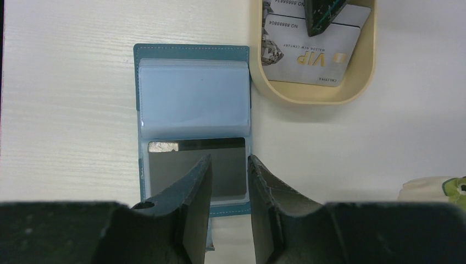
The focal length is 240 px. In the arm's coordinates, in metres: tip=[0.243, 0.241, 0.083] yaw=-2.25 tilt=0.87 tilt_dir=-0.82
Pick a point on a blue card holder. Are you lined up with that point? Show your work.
Blue card holder: pixel (193, 80)
Where the gripper would land if lowered vertically: (218, 149)
Gap right in the picture: about -0.021 m
Gap up in the picture: about 0.061 m
Picture right, in the arm's axes = (cos(yaw), sin(yaw)) = (cos(-2.25), sin(-2.25)) = (-0.628, -0.778)
Picture up, in the arm's axes = (-sin(yaw), cos(yaw)) = (0.778, -0.628)
Move = gap right * picture right + gap up * picture up = -0.021 * (-0.628, -0.778) + 0.061 * (0.778, -0.628) = (0.061, -0.022) m
New position = tip + move = (0.243, 0.241) + (0.061, -0.022) = (0.304, 0.219) m
Distance to move = sqrt(0.061^2 + (-0.022)^2) = 0.065 m
Lined up (within 0.02 m)? 0.065 >= 0.02, so no
